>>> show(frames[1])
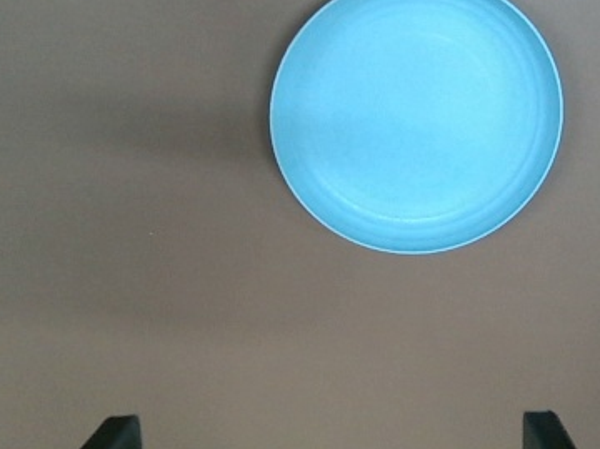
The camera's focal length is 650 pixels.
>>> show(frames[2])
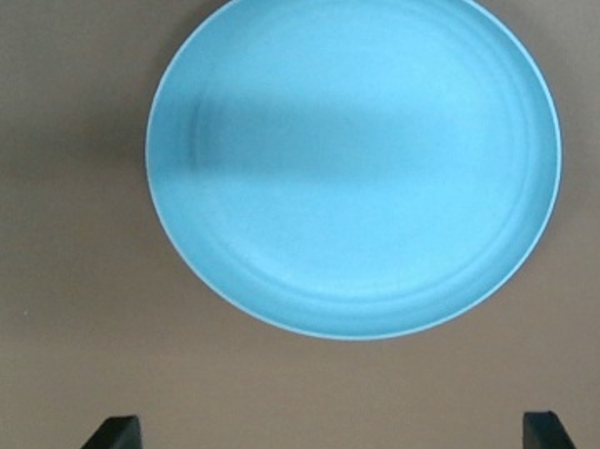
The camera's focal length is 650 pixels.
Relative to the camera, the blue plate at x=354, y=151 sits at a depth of 323 mm.
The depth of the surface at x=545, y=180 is 307 mm.
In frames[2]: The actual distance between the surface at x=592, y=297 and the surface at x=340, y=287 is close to 145 mm.
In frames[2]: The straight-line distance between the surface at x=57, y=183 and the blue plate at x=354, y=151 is 158 mm.
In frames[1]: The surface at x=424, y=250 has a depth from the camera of 471 mm.
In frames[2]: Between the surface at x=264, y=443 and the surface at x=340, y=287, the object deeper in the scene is the surface at x=264, y=443.
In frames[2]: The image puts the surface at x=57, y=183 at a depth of 355 mm.
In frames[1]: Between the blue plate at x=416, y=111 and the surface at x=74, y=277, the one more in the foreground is the blue plate at x=416, y=111.
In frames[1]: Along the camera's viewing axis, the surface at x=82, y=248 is 525 mm out.
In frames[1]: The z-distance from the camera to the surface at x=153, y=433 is 602 mm.
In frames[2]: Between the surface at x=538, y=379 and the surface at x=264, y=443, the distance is 184 mm.
